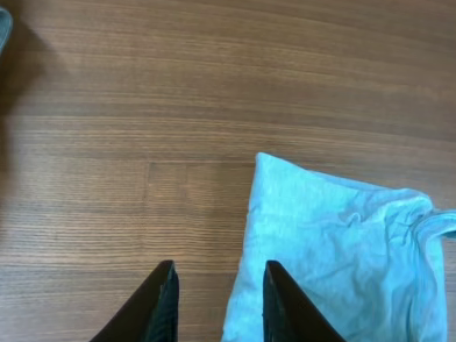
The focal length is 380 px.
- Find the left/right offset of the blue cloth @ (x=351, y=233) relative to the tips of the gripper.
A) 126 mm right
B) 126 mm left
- A
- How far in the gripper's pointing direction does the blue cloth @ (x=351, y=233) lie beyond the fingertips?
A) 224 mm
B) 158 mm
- A
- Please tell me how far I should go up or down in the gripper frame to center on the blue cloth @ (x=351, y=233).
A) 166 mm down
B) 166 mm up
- A
